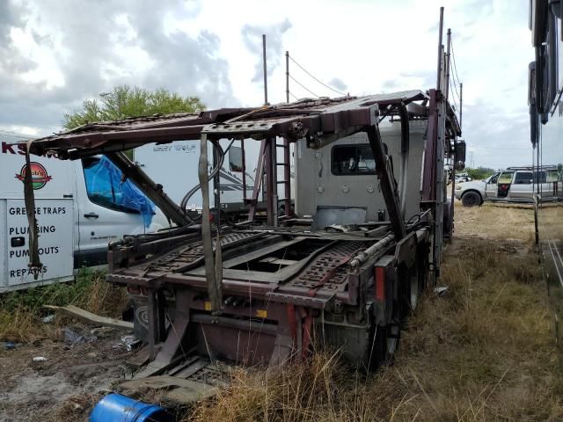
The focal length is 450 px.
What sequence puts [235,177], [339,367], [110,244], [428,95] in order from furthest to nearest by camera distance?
1. [235,177]
2. [428,95]
3. [110,244]
4. [339,367]

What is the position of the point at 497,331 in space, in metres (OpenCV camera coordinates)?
(2.26, 1.27, 4.73)

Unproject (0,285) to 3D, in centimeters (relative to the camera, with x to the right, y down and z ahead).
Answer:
(-334, 88, 537)

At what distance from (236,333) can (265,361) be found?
34 centimetres

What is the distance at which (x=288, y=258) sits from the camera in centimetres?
528

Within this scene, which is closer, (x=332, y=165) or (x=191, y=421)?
(x=191, y=421)

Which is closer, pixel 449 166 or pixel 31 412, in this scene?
pixel 31 412

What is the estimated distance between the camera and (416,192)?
22.9 feet

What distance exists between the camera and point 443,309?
5633 millimetres

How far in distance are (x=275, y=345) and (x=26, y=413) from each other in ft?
6.55

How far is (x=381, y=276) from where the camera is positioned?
346 centimetres

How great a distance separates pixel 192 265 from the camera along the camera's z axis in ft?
13.4

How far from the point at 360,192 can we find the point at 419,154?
1.07 metres

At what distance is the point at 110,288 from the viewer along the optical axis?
5.97 meters

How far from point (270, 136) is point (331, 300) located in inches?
48.4

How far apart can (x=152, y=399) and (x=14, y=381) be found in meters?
1.89

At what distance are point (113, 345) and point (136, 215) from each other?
2495 millimetres

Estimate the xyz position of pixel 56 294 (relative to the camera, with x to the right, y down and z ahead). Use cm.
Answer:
(-283, 106, 569)

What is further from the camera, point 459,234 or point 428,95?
point 459,234

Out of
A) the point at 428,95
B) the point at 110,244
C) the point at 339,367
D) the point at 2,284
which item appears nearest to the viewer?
the point at 339,367

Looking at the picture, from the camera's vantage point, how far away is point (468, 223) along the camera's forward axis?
16375 mm

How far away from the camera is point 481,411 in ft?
9.99
